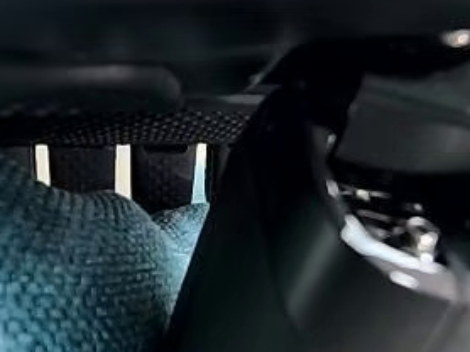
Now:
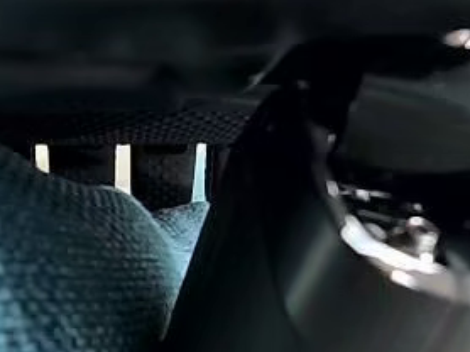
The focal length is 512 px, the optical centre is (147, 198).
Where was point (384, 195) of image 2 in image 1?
on the gripper
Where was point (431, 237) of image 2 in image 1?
on the gripper
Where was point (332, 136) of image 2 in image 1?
on the gripper
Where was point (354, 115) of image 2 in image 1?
on the gripper
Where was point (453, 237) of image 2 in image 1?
on the gripper
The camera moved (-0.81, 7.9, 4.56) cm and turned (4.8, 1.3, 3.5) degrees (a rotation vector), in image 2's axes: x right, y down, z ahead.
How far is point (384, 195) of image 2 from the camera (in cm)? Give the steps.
Match in image 1: it moves with the camera, so can't triangulate
Estimated depth ~ 6.3 cm
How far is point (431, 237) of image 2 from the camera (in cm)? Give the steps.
Match in image 1: it moves with the camera, so can't triangulate
Estimated depth ~ 5.9 cm
